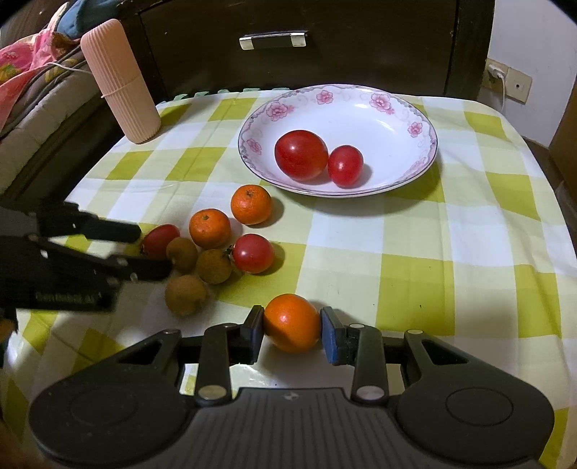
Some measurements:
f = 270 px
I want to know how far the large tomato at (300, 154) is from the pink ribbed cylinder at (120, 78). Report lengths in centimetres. 25.9 cm
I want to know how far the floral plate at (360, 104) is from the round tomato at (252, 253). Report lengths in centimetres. 21.6 cm
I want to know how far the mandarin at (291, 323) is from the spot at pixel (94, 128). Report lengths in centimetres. 46.0 cm
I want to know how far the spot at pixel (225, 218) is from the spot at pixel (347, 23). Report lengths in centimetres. 28.1 cm
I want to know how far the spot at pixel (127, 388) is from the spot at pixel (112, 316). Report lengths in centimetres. 17.4 cm
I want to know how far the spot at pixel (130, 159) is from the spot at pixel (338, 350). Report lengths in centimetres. 35.2 cm
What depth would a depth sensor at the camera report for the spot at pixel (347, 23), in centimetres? 23.4 cm
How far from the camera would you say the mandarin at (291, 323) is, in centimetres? 12.8 cm
